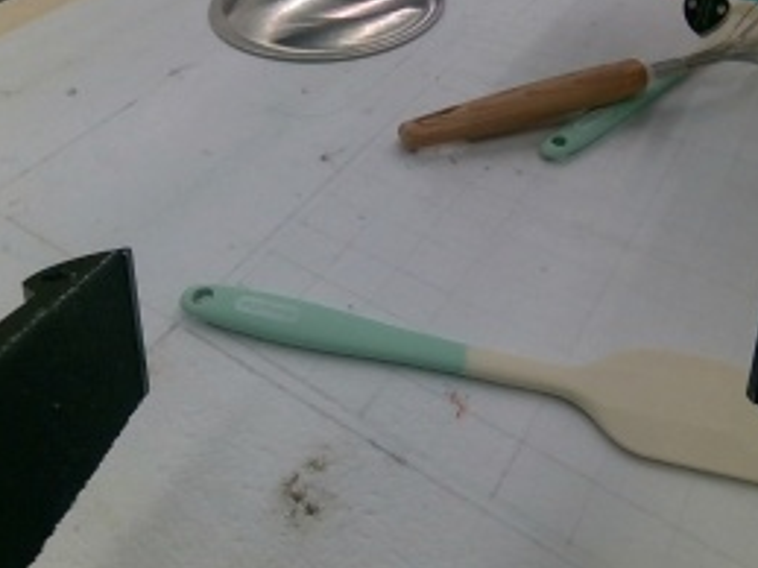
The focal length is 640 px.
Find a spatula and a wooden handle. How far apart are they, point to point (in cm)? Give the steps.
Spatula: pixel (665, 402), depth ≈ 20.4 cm
Wooden handle: pixel (528, 106), depth ≈ 29.2 cm
Gap across the image ≈ 11.6 cm
Depth gap = 29.2 − 20.4 = 8.8 cm
Distance = √(gap across the image² + depth gap²) = √(11.6² + 8.8²) = 14.6 cm
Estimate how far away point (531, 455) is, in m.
0.194
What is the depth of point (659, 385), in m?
0.209
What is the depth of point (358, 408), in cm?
20.6
